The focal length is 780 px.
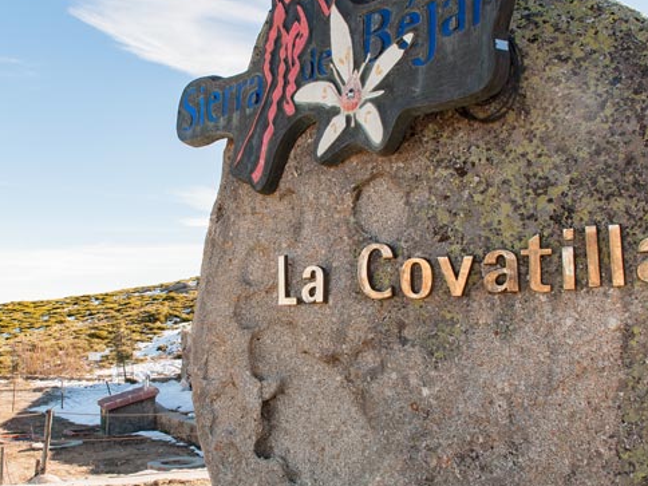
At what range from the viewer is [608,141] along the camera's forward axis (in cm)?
357

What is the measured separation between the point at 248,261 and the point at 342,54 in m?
1.48

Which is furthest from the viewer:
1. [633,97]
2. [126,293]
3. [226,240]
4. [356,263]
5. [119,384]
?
[126,293]

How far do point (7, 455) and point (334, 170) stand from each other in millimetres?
10735

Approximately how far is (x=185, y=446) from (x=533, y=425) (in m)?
11.3

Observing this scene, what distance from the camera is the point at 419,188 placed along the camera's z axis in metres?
4.18

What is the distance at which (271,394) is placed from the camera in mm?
4769

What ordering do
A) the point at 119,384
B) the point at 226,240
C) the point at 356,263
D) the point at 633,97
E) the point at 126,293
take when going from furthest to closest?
the point at 126,293
the point at 119,384
the point at 226,240
the point at 356,263
the point at 633,97

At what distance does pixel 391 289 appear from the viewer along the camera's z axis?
4206 millimetres

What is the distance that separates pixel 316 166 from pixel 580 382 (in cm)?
200

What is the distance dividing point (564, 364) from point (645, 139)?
105 cm

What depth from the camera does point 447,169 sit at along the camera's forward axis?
408 cm

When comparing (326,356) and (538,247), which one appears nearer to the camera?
(538,247)

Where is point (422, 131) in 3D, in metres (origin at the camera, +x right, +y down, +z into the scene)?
(0.52, -0.59, 4.21)

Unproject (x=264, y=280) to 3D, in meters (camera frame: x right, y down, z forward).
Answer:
(-0.38, 0.24, 4.98)

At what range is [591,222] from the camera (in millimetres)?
3551

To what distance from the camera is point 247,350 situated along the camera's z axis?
16.3 ft

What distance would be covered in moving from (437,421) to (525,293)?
802 millimetres

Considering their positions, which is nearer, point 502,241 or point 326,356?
point 502,241

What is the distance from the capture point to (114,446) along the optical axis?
14338mm

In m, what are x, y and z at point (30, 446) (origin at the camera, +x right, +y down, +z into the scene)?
(-5.24, 3.63, 13.75)

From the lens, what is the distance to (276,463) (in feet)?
15.4

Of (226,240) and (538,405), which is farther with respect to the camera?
(226,240)
